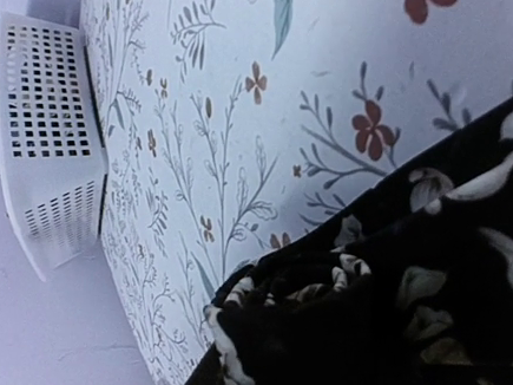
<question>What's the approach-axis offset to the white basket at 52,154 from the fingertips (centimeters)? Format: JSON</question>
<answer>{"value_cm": 21.7}</answer>
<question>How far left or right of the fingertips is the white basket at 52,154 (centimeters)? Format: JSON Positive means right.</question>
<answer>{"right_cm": -23.5}</answer>
